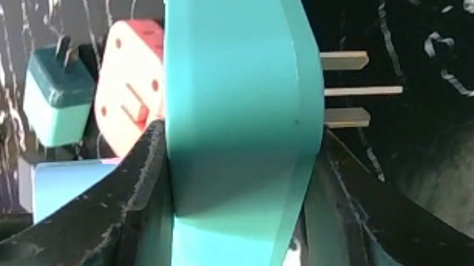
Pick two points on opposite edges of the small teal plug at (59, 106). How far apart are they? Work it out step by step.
True span ~ 6.0 cm
Opposite edges: (59, 42), (59, 146)
Span in pixels = 146 - 42 = 104 px
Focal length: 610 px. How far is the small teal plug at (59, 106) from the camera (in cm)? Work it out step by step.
Depth = focal length * true span / span in pixels = 610 * 6.0 / 104 = 35.2 cm
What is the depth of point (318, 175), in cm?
11.9
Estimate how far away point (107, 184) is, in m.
0.10
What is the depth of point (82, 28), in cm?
35.4
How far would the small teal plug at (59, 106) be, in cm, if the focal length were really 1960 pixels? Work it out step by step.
Depth = focal length * true span / span in pixels = 1960 * 6.0 / 104 = 113.1 cm
